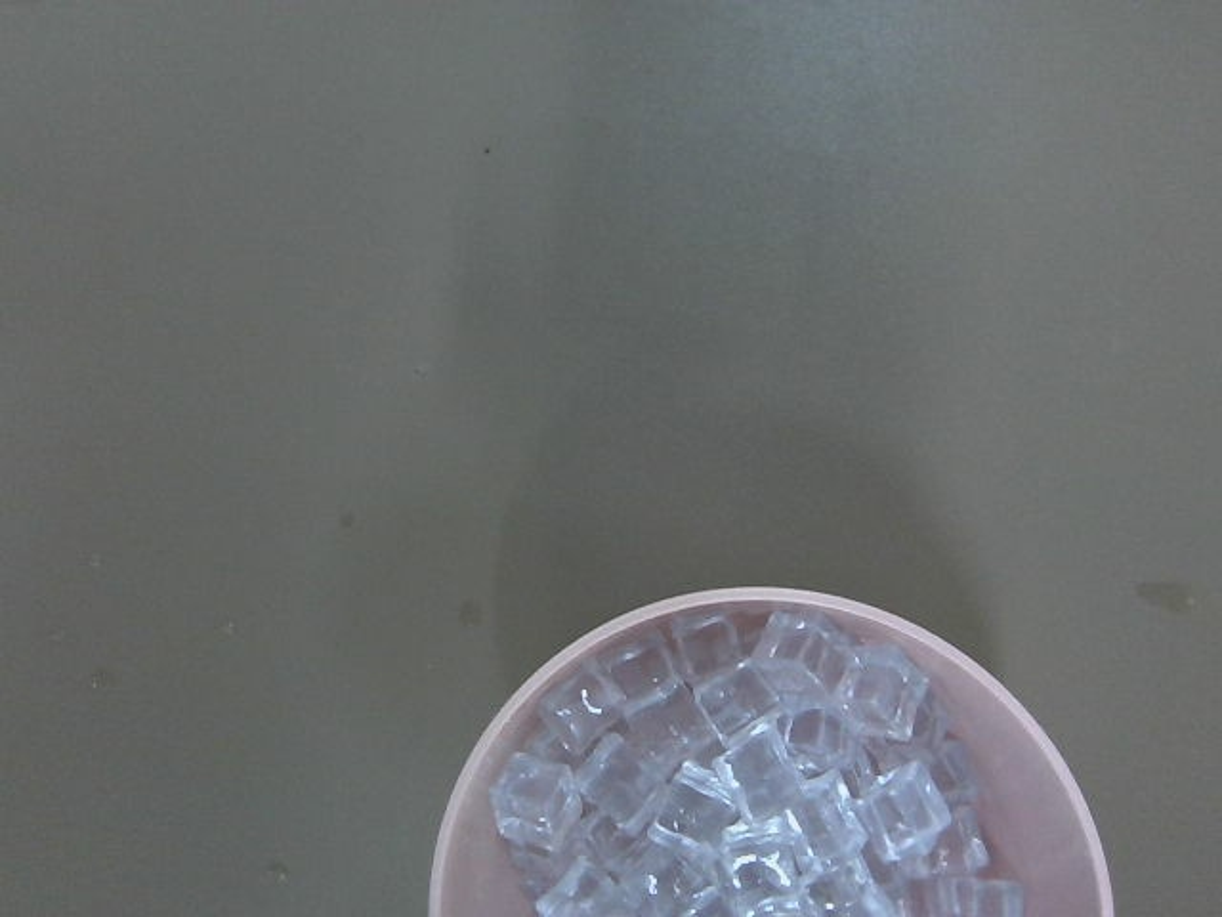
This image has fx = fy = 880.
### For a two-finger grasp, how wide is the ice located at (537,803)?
About 3.1 cm across.

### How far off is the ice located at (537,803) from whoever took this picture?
I'd say 29.5 cm.

